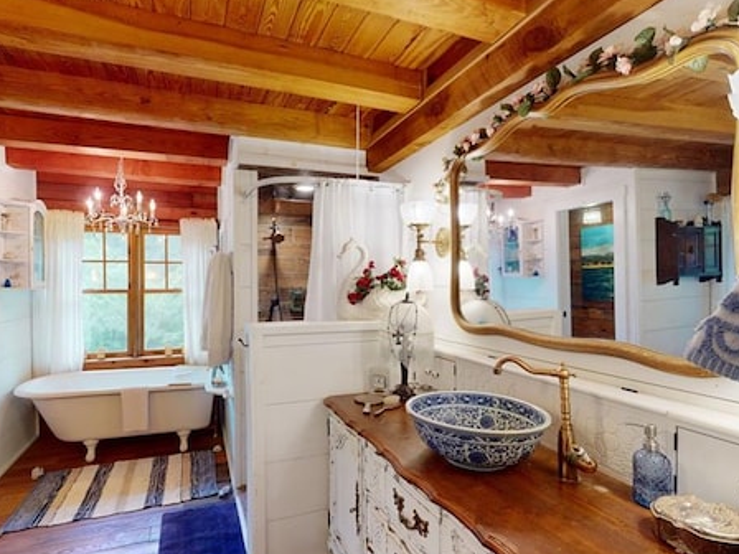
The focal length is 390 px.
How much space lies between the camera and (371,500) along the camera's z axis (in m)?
1.43

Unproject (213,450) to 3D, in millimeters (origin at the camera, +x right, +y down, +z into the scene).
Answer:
(-1332, 1471, 3092)

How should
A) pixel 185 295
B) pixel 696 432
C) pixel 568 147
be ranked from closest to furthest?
1. pixel 696 432
2. pixel 568 147
3. pixel 185 295

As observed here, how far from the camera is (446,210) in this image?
2022mm

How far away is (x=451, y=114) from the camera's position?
182cm

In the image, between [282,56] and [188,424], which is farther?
[188,424]

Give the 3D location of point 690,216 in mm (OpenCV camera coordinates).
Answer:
(868, -163, 1191)

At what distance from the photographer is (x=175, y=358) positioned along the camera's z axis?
3.88m

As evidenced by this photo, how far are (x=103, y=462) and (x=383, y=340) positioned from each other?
256 cm

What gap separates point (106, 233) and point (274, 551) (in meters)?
3.46

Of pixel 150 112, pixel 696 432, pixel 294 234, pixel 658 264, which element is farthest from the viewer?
pixel 294 234

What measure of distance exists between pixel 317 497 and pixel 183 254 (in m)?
2.89

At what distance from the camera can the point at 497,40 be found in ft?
4.91

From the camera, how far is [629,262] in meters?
1.33

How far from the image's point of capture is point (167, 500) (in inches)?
92.5

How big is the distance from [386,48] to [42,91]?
1.68 meters

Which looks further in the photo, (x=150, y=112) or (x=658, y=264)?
(x=150, y=112)

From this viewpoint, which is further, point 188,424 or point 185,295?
point 185,295

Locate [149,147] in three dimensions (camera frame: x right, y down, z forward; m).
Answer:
(-1.51, -0.88, 2.48)

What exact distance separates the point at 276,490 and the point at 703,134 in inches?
78.0

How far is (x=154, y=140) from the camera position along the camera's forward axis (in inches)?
98.5

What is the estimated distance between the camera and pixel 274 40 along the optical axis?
160 centimetres

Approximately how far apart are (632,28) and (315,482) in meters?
2.08
